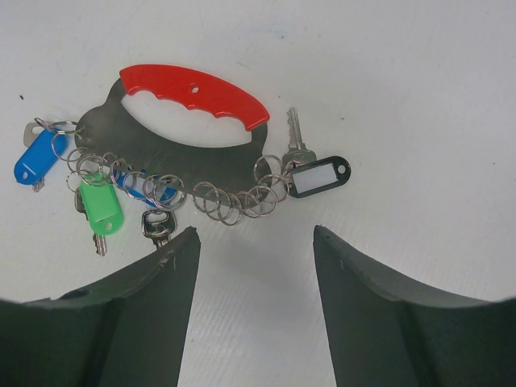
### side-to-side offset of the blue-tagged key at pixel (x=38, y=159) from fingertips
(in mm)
Left by 160 millimetres

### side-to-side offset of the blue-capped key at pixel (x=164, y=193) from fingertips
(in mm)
Left by 67 millimetres

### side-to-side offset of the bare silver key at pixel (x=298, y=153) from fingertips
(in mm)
Right by 30 millimetres

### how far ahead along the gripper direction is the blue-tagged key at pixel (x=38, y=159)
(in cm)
8.5 centimetres

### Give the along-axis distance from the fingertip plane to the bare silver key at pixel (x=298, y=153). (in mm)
87 millimetres

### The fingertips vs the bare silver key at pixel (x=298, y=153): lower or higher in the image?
Lower

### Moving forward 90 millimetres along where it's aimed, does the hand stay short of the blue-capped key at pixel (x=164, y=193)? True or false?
False

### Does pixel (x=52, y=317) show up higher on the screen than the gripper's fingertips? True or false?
False

